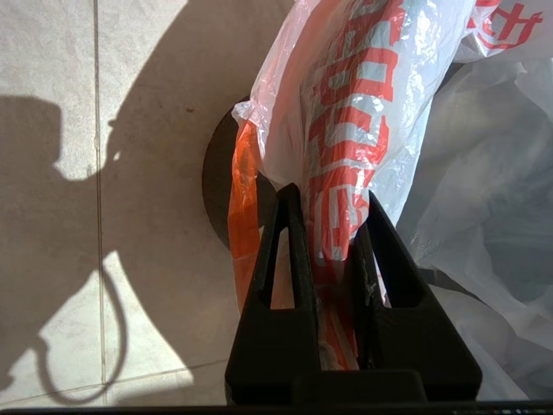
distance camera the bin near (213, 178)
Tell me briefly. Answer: Somewhere near 0.352 m.
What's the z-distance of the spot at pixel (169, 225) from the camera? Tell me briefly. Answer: It's about 0.346 m away.
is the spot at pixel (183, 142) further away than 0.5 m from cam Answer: nope
